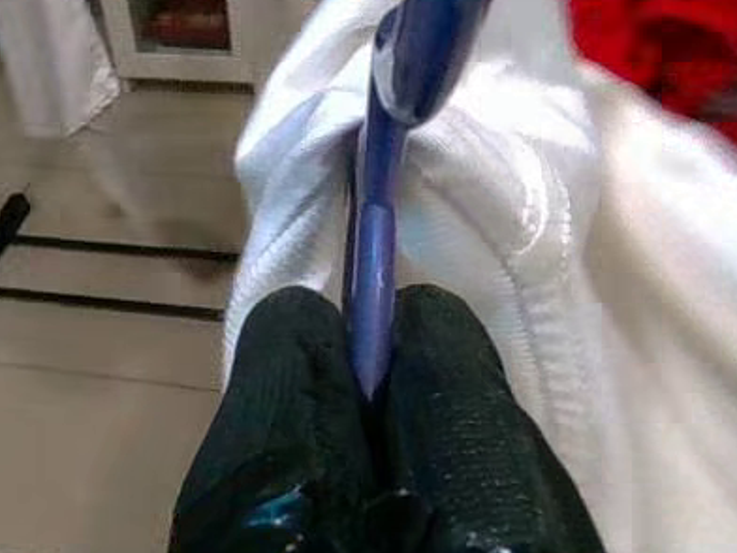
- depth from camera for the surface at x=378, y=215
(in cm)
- 9.0 centimetres or so.
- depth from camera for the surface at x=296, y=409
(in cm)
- 6.7 centimetres or so.
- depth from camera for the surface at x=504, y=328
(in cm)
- 11.9 centimetres or so.
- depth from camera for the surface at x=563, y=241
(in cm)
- 12.0 centimetres or so.
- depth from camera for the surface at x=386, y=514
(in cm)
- 6.3 centimetres or so.
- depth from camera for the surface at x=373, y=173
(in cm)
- 8.8 centimetres or so.
